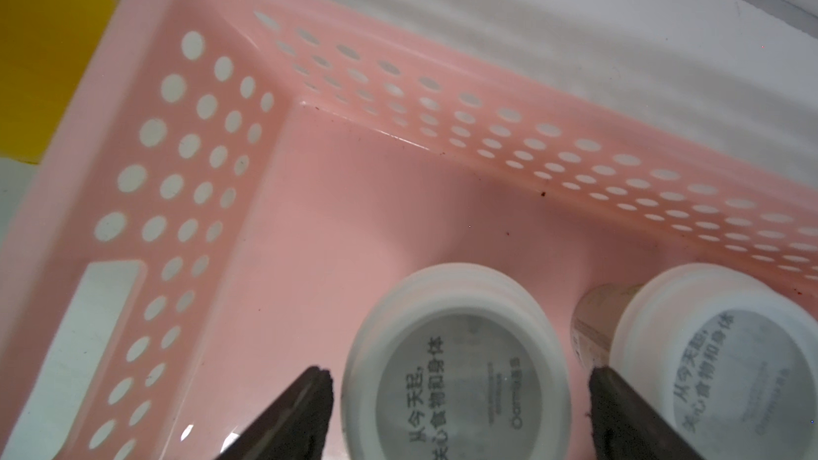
**Question:** How should I move, left or right, to get my gripper in line with the pink basket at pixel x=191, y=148?
**Answer:** left

**Question:** From the tips of the fingers, how far is it to the white-lidded yogurt cup, in centimeters?
**Answer:** 0.5

**Question:** Camera distance of the pink basket, in centimeters?
**Answer:** 12.7

**Question:** Teleop check: in the wrist view, should I jog up or down to line up with the pink basket, and how far, in centimeters?
**Answer:** up: 4.7

